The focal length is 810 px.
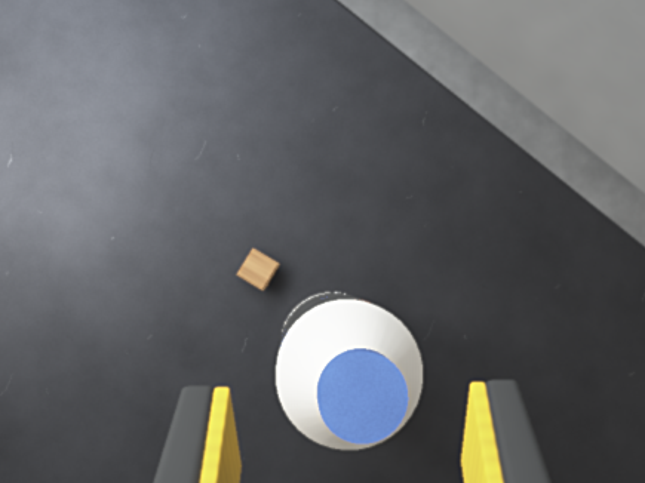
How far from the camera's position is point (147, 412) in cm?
45.1

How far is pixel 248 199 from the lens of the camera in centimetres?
45.7

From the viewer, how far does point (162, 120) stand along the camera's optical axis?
456 millimetres

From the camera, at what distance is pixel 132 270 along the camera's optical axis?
45.3 cm

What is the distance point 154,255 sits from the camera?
0.45m

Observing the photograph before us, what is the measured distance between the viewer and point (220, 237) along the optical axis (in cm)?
45.6

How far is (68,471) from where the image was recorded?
0.45 meters

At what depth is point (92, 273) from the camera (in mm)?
452

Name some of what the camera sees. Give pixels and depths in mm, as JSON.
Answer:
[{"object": "bottle", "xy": [350, 378], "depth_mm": 268}, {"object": "block", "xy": [258, 268], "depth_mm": 439}]

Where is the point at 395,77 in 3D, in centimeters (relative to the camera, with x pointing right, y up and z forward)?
(4.2, 9.5, 46.3)

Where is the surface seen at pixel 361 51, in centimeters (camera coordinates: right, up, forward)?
(2.2, 11.0, 46.2)
